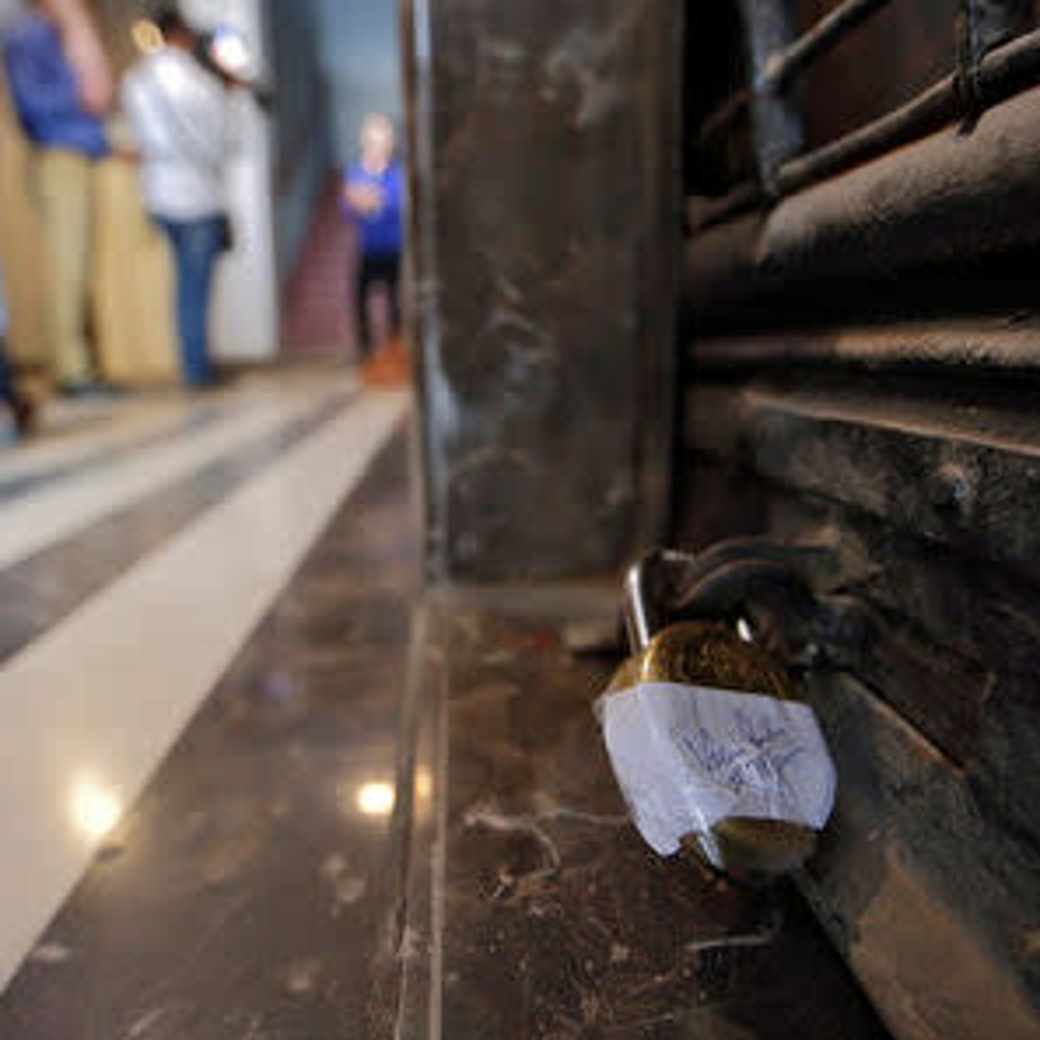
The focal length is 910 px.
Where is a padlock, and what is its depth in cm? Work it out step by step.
Position in the image: (719, 674)
Endpoints: (649, 558), (775, 877)
Span in the image = √((775 − 649)² + (877 − 558)²) = 343 px
Physical span ≈ 8.9 cm
Depth = focal length × physical span ÷ span in the image = 910 × 8.9 ÷ 343 = 23.6 cm
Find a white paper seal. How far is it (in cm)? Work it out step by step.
Position in the image: (716, 758)
Endpoints: (607, 744), (835, 775)
Span in the image = √((835 − 607)² + (775 − 744)²) = 230 px
Physical span ≈ 5.6 cm
Depth = focal length × physical span ÷ span in the image = 910 × 5.6 ÷ 230 = 22.2 cm
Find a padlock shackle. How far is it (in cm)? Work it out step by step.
Position in the image: (649, 593)
Endpoints: (632, 649), (667, 551)
Span in the image = √((667 − 632)² + (649 − 551)²) = 104 px
Physical span ≈ 3.0 cm
Depth = focal length × physical span ÷ span in the image = 910 × 3.0 ÷ 104 = 26.2 cm
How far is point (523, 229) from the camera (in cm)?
33.0
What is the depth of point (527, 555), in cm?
35.0
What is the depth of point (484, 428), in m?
0.343
